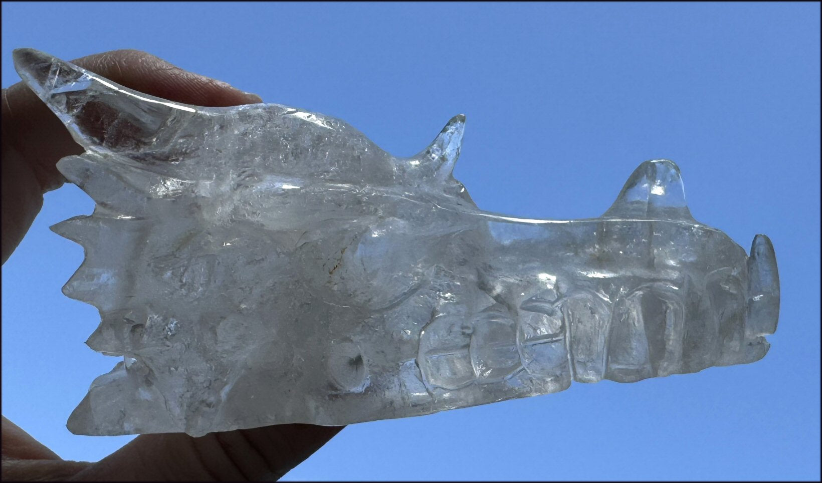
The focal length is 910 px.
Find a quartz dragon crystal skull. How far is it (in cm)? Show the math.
Position in the image: (365, 273)
Edge pixels: (54, 227), (774, 319)
Size in pixels = sqrt((774 - 54)^2 + (319 - 227)^2) = 726 px
True size ≈ 13.0 cm
Depth = focal length * true size / size in pixels = 910 * 13.0 / 726 = 16.3 cm
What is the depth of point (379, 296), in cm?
16.2
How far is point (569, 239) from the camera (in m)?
0.165
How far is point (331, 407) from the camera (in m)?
0.166
